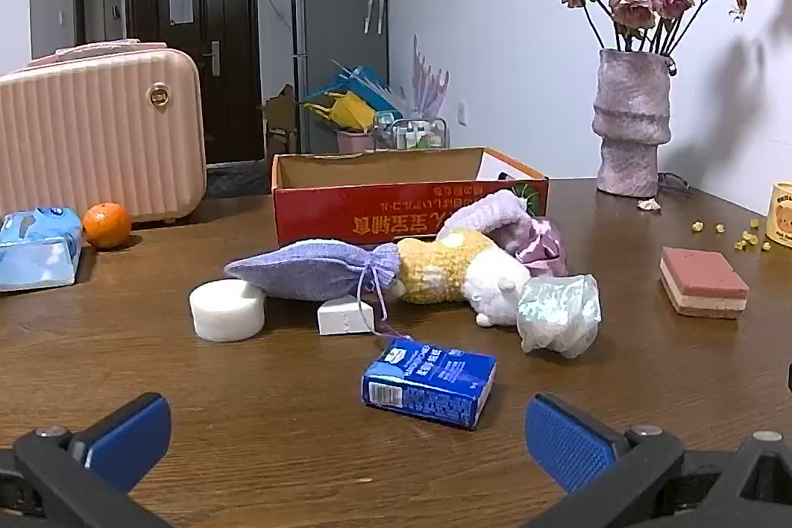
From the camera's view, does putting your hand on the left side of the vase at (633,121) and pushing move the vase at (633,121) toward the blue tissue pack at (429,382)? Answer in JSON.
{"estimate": "no"}
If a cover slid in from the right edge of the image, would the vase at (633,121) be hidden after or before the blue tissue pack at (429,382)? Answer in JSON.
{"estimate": "before"}
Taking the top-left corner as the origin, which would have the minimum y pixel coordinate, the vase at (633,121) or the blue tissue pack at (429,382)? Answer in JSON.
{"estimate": "the vase"}
